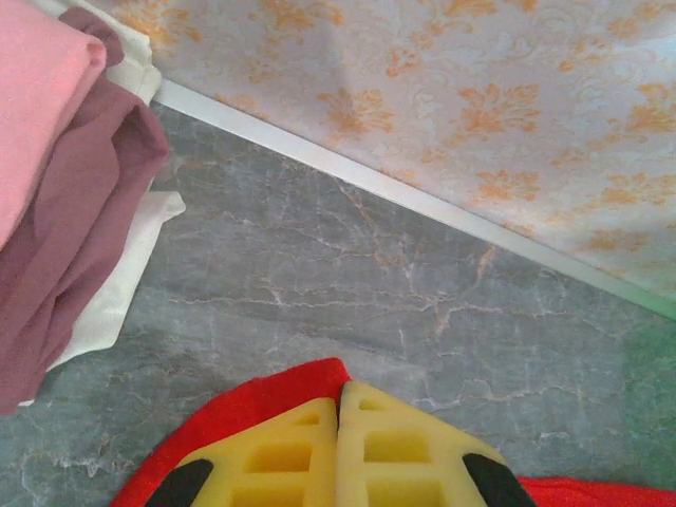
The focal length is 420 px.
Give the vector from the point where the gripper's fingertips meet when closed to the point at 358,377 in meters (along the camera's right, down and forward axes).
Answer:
(0.017, 0.052, 0.199)

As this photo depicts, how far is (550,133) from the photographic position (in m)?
0.272

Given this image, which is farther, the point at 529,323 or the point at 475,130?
the point at 529,323

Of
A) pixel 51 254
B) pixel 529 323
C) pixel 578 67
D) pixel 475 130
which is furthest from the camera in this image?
pixel 529 323

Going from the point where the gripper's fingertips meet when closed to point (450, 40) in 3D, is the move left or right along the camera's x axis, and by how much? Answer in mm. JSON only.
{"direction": "right", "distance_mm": 62}

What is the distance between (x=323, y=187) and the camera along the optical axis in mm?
311

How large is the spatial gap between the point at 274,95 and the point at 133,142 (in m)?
0.121

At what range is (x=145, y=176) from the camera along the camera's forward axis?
0.206 m

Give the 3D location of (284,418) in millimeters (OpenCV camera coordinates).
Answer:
(-9, 31, 78)

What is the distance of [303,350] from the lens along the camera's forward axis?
28.0cm

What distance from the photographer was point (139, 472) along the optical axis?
224mm

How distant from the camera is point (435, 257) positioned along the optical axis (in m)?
0.342

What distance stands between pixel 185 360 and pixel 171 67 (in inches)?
7.58

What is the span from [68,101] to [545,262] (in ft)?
1.295

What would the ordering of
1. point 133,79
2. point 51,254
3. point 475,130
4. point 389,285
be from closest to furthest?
1. point 51,254
2. point 133,79
3. point 475,130
4. point 389,285

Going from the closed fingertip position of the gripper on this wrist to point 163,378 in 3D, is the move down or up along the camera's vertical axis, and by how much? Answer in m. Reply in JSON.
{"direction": "down", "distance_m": 0.038}

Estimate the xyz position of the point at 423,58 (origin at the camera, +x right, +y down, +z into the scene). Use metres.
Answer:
(0.051, -0.111, 0.235)

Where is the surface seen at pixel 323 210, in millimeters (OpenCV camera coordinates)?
(-7, -32, 307)

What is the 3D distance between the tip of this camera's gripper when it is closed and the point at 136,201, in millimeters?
162

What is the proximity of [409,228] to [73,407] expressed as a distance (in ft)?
0.832

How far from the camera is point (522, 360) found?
0.360 m

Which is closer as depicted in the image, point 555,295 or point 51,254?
point 51,254

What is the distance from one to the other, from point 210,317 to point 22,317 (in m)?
0.103

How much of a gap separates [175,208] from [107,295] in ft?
0.205

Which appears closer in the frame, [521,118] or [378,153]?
[521,118]

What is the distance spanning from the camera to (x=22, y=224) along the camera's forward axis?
18.1 cm

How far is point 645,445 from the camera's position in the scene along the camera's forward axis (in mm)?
406
